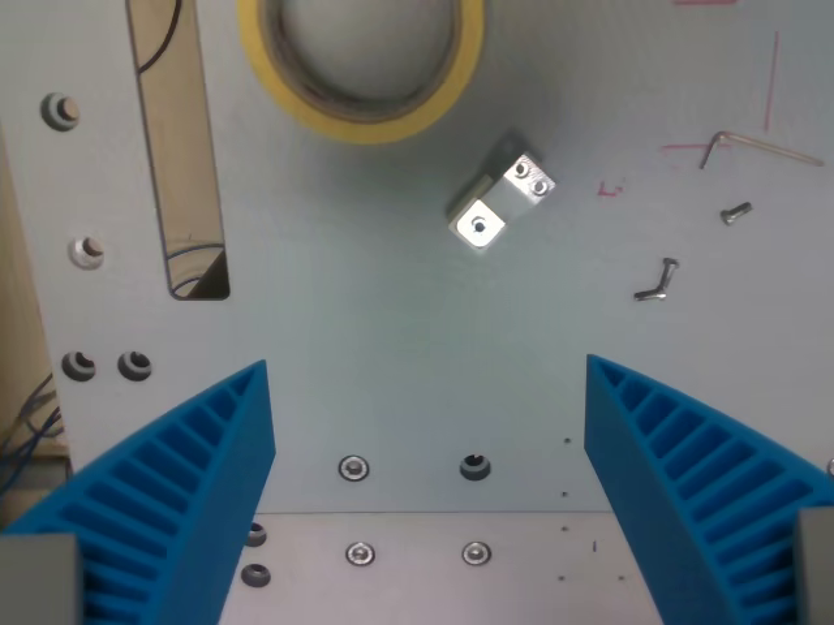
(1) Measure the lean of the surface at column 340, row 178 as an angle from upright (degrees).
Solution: 90
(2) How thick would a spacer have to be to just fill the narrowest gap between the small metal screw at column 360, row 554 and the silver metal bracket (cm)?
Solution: 20.3
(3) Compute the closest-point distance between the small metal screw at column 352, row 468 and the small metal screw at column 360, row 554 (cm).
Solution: 4.5
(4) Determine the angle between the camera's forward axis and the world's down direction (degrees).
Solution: 22
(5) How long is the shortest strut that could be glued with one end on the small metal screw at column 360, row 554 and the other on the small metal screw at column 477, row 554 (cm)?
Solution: 5.4
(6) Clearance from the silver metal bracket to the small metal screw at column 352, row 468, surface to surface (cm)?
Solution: 14.8
